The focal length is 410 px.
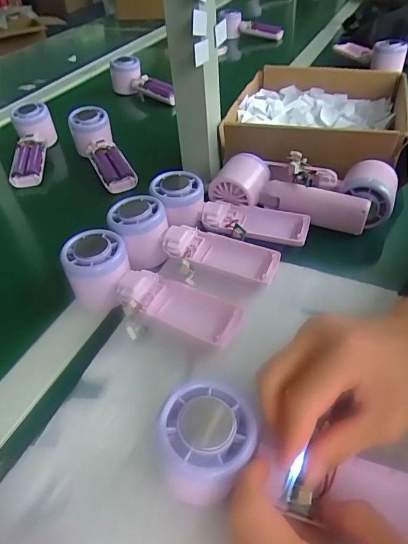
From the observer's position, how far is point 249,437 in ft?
0.734

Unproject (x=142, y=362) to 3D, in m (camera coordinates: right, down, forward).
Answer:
(-0.048, 0.070, 0.316)

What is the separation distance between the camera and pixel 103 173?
53.1 centimetres

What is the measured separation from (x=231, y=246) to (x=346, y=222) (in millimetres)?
124

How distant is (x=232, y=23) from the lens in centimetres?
97.1

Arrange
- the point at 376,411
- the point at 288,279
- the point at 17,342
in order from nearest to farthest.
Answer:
the point at 376,411, the point at 288,279, the point at 17,342

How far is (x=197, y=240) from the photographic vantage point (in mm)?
395

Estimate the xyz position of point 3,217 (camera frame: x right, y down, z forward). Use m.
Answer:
(-0.371, -0.101, 0.754)

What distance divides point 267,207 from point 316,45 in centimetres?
80.9

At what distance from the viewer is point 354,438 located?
0.218 metres

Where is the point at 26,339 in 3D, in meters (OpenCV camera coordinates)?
(-0.360, 0.137, 0.829)

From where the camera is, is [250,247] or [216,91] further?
[216,91]

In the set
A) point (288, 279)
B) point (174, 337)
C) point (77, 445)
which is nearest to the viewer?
point (77, 445)

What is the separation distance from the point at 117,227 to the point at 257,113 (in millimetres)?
283

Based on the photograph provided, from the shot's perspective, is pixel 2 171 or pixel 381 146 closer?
pixel 381 146

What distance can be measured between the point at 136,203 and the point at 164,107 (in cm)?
38.4

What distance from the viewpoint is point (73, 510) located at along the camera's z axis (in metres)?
0.246

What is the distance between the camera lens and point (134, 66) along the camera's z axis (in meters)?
0.738

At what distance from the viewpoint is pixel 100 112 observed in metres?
0.576

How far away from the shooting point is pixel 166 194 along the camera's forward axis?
1.335 feet

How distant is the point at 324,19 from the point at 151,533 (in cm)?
218.5

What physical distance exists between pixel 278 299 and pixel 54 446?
0.204 m

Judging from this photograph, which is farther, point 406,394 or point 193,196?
point 193,196
